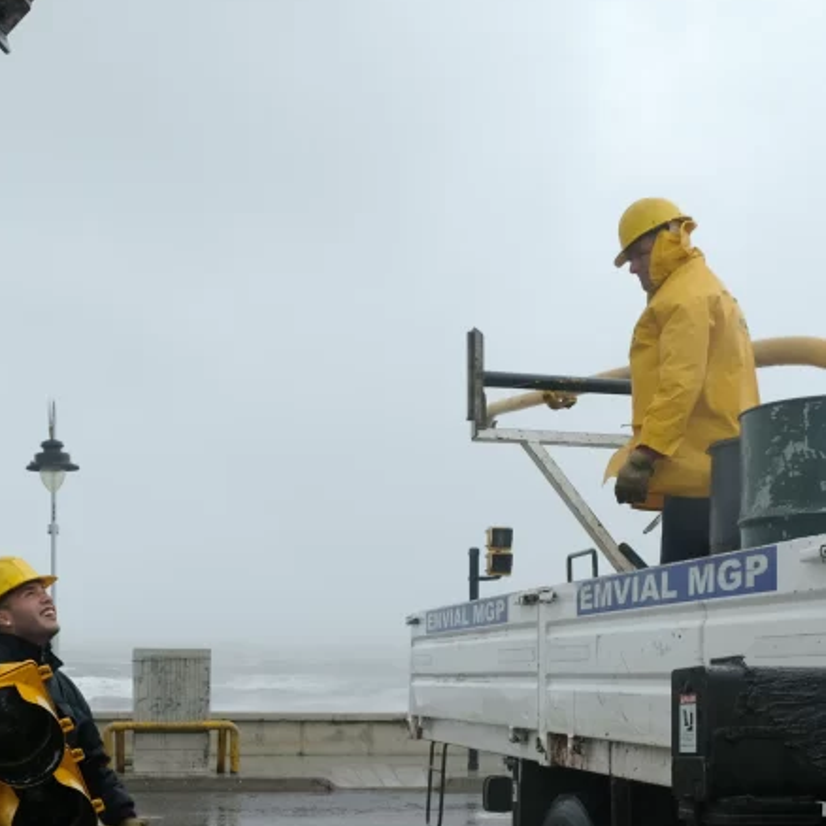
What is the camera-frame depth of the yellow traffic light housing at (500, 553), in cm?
1003.9
